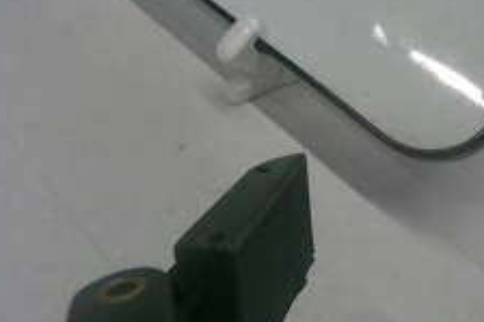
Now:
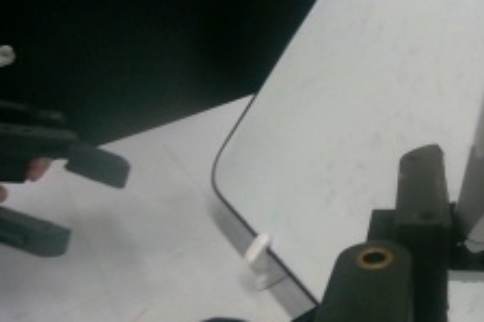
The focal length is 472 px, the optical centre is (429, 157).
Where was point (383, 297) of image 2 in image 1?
on the gripper
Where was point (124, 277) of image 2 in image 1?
out of view
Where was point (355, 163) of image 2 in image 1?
out of view
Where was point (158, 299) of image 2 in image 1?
out of view
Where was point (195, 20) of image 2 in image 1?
out of view
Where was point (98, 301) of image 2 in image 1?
out of view
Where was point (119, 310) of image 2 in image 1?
out of view
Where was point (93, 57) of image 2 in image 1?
out of view
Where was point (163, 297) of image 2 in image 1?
out of view
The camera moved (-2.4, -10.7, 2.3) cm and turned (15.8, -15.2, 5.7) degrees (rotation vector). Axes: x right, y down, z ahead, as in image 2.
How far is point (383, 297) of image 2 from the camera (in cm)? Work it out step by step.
Same point in image 1: it moves with the camera, so can't triangulate
Depth ≈ 6.3 cm
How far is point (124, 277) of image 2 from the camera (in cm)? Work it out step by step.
Same point in image 1: out of view, so can't triangulate
Depth ≈ 33.8 cm
